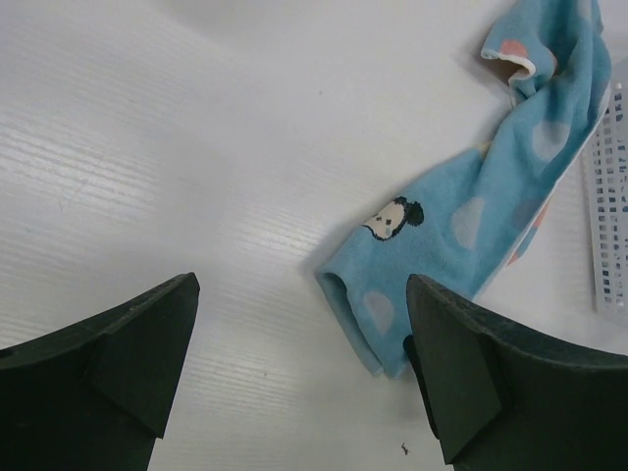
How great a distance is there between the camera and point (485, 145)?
1.184ft

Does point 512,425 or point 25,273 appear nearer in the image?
point 512,425

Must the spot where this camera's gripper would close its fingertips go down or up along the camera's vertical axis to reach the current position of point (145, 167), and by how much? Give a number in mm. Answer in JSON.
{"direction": "up", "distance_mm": 61}

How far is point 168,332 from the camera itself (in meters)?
0.122

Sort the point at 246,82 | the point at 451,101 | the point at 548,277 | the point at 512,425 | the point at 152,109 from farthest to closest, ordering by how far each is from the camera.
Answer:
the point at 548,277 → the point at 451,101 → the point at 246,82 → the point at 152,109 → the point at 512,425

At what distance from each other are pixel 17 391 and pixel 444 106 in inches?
13.96

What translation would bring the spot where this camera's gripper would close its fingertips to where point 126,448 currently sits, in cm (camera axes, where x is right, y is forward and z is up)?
(-4.2, -5.4, -3.6)

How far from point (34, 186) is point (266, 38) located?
172mm

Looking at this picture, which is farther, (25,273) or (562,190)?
(562,190)

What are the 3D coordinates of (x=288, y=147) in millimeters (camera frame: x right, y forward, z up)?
(-20, 273, 66)

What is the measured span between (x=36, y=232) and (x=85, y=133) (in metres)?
0.060

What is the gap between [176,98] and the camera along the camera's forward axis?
237 millimetres

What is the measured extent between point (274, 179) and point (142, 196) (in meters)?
0.086

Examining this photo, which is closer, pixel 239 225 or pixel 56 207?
pixel 56 207

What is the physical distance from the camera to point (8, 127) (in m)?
0.199

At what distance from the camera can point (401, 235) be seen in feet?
0.981

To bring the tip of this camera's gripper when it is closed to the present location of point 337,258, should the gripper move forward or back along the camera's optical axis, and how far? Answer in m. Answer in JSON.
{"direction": "forward", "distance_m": 0.127}

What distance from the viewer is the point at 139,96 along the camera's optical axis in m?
0.228

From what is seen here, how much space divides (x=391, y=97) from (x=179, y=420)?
0.932ft

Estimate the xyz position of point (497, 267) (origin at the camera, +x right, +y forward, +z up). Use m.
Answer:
(0.168, 0.356, -0.025)

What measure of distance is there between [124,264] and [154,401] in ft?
0.445

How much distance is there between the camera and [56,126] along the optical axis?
209 millimetres

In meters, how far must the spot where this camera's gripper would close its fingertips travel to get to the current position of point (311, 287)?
0.134

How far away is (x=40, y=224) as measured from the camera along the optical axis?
0.675ft

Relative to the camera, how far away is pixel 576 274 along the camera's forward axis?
17.34 inches

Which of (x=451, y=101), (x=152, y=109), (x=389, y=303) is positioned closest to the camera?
(x=152, y=109)

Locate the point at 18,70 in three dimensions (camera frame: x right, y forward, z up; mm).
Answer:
(-158, 201, 90)
